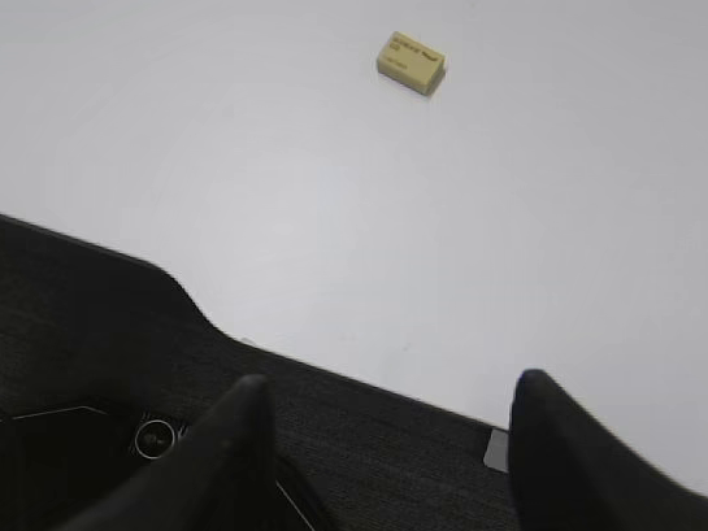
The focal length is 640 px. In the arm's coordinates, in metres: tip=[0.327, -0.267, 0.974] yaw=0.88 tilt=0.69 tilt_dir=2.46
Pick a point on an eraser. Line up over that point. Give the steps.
Eraser: pixel (407, 61)
Spot straight below the gripper: (395, 455)
Offset right in the image ≈ 0.010 m
Offset up in the image ≈ 0.201 m
Image right, in the arm's axes = (cos(yaw), sin(yaw)) = (cos(0.88), sin(0.88)) = (0.637, 0.771)
Image up, in the arm's axes = (-sin(yaw), cos(yaw)) = (-0.771, 0.637)
Move = offset right · image right + offset up · image up = 0.010 · (0.637, 0.771) + 0.201 · (-0.771, 0.637) = (-0.149, 0.136) m
New position = tip + move = (0.327, -0.267) + (-0.149, 0.136) = (0.178, -0.131) m
Distance to move = √((-0.149)² + 0.136²) = 0.202 m
Lined up before the move (within 0.02 m)? 0.202 ≥ 0.02, so no
